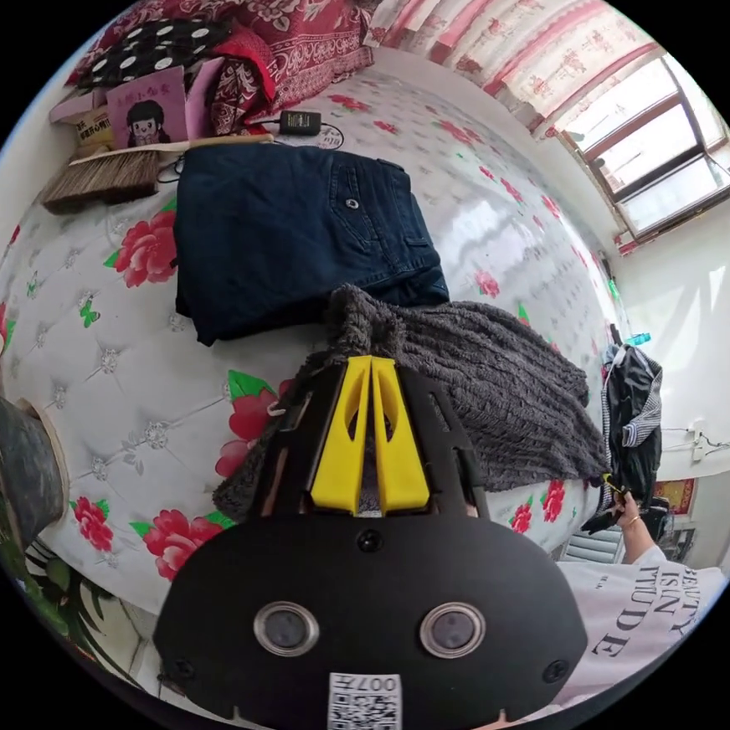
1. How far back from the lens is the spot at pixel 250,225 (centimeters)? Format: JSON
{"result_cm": 23.5}
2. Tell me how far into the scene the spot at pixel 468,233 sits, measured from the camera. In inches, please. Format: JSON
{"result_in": 21.5}
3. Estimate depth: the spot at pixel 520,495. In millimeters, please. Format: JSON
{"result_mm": 431}
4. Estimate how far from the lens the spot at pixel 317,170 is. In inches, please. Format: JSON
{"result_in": 11.0}
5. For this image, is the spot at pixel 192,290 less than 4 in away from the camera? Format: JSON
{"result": false}
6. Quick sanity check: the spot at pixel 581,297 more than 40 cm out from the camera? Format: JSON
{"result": true}
